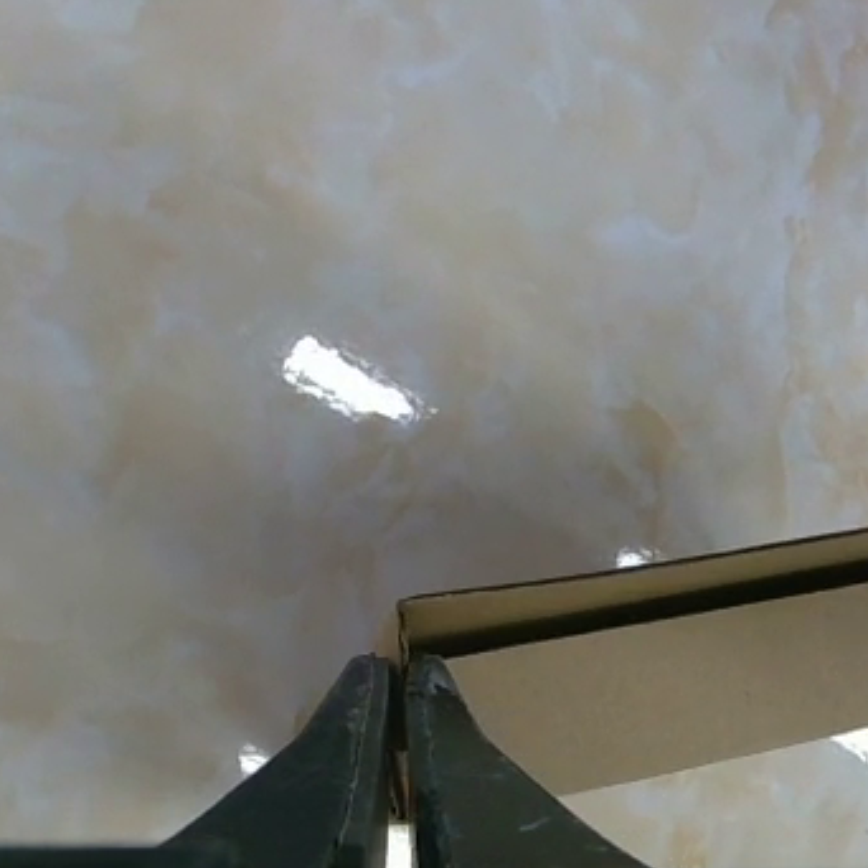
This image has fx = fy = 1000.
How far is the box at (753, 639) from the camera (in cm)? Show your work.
True size ≈ 3.5 cm
Endpoints: (740, 552), (771, 748)
Size in the image = sqrt((771 - 740)^2 + (748 - 552)^2) = 198 px
Depth = focal length * true size / size in the image = 1000 * 3.5 / 198 = 17.7 cm
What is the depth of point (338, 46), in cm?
24.0
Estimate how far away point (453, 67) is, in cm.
24.9
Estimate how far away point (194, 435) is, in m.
0.227
